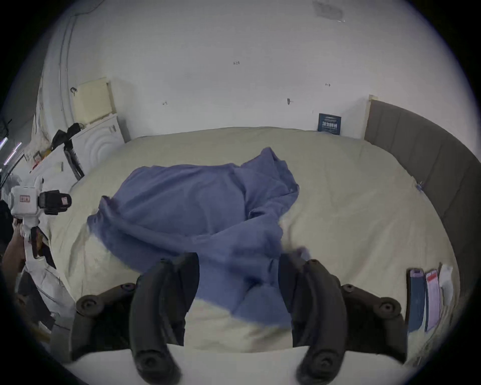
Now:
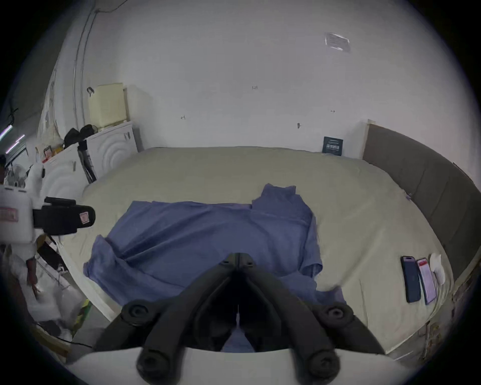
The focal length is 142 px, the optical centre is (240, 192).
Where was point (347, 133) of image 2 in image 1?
[346, 110]
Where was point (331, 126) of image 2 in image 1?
[327, 102]
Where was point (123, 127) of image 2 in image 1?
[108, 121]
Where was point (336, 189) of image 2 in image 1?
[327, 172]
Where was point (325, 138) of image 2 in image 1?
[321, 115]
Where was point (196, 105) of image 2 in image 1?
[177, 88]
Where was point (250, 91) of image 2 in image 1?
[232, 68]
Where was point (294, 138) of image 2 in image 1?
[285, 116]
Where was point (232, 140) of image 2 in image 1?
[217, 122]
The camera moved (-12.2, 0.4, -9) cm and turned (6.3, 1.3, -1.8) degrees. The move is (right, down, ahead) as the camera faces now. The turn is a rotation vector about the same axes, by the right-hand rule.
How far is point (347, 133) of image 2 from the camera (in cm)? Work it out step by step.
Same point in image 1: (346, 110)
Lens distortion: too large to triangulate
Estimated depth ≈ 87.6 cm
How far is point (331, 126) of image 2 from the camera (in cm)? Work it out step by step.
Same point in image 1: (327, 102)
Lens distortion: too large to triangulate
Estimated depth ≈ 89.0 cm
